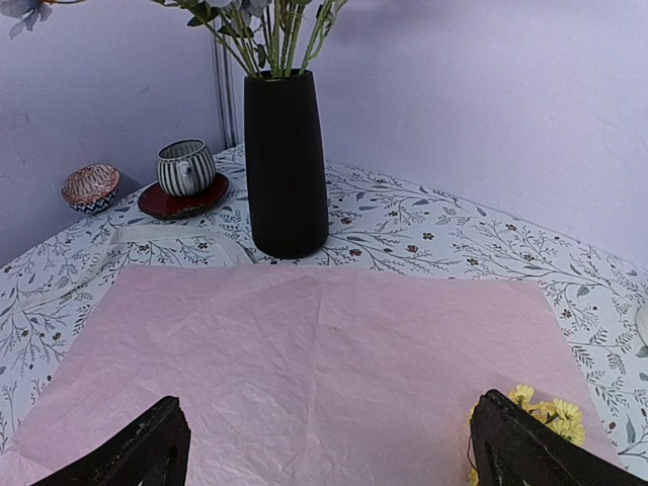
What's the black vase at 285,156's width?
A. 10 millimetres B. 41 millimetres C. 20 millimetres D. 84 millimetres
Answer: D
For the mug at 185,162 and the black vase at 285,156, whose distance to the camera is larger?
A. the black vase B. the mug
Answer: B
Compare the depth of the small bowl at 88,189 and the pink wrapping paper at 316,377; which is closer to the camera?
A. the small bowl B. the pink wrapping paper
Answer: B
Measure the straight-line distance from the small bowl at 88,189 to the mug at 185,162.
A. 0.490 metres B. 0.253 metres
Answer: B
